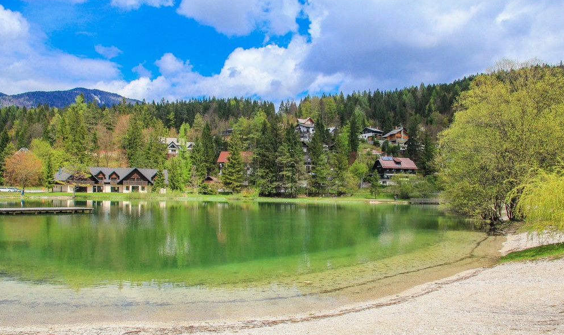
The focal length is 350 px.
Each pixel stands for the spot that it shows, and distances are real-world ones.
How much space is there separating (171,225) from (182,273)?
17.0m

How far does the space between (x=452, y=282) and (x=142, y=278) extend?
12.6 metres

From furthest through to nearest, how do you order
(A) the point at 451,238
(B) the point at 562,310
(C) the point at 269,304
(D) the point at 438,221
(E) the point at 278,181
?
(E) the point at 278,181 > (D) the point at 438,221 > (A) the point at 451,238 > (C) the point at 269,304 > (B) the point at 562,310

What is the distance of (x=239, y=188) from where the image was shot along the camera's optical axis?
255 ft

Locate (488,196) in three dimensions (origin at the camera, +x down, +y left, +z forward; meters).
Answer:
(2.33, -16.51, 27.74)

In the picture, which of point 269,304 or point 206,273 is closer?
point 269,304

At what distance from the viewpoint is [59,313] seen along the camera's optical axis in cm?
1049

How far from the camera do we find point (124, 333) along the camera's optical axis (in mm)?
8638

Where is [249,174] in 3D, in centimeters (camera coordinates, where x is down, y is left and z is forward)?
(173, 753, 7968)

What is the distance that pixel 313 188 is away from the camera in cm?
7697

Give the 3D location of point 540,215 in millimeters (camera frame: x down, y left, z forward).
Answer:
(2073, -11157, 14973)

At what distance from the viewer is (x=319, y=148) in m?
79.9

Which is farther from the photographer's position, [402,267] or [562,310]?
[402,267]

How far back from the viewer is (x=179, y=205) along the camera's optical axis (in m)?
57.2

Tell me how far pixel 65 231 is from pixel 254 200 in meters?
47.0

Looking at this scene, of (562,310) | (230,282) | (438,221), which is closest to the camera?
(562,310)

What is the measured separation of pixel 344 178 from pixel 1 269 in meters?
67.0

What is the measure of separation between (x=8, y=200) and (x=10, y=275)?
57.7 metres

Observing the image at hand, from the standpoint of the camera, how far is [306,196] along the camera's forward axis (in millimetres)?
77587

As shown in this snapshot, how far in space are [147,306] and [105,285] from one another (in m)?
3.54

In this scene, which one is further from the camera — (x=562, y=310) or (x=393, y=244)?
(x=393, y=244)

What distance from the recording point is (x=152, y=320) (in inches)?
389

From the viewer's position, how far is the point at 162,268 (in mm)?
16423
